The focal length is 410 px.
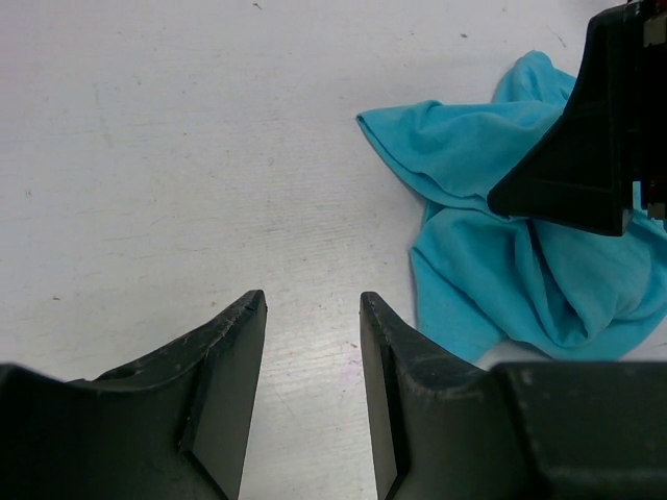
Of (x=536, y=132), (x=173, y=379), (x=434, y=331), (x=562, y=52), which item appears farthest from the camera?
(x=562, y=52)

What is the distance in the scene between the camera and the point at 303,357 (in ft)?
0.839

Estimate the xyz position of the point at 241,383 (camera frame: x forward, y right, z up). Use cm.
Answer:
(10.9, -2.3, -3.5)

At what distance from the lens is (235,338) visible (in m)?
0.102

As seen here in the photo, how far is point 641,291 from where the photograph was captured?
0.280 metres

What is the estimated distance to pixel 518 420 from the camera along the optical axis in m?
0.032

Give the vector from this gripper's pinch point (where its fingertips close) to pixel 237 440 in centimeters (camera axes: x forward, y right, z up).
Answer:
(-4.5, -1.7, -3.1)

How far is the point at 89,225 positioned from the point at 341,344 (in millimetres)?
185

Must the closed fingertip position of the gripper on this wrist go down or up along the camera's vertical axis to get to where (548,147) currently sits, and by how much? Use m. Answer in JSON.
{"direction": "up", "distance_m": 0.072}

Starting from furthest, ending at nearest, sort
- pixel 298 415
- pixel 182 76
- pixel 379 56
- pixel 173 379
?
pixel 379 56 > pixel 182 76 > pixel 298 415 > pixel 173 379

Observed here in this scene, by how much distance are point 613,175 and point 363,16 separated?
0.302 meters

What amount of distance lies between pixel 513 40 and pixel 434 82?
120 millimetres

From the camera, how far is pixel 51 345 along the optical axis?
0.238 meters

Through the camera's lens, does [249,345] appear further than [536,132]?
No

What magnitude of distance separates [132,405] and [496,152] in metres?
0.314

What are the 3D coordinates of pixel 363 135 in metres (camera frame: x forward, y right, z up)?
(0.336, 0.031, 0.097)

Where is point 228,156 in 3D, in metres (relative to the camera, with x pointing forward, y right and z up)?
(0.309, -0.073, 0.073)

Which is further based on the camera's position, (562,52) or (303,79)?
(562,52)

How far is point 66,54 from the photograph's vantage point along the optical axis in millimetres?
327

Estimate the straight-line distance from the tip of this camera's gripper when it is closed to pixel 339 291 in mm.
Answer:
129

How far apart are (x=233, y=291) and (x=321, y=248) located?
0.067m

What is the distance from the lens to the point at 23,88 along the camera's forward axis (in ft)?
1.013

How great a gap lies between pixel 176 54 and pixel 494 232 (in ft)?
0.963

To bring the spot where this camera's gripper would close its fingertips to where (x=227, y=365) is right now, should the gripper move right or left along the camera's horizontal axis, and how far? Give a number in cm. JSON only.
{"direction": "left", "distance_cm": 1.7}

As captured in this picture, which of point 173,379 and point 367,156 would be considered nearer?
point 173,379

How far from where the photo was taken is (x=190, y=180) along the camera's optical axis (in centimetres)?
29.6

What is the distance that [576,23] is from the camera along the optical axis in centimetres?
44.4
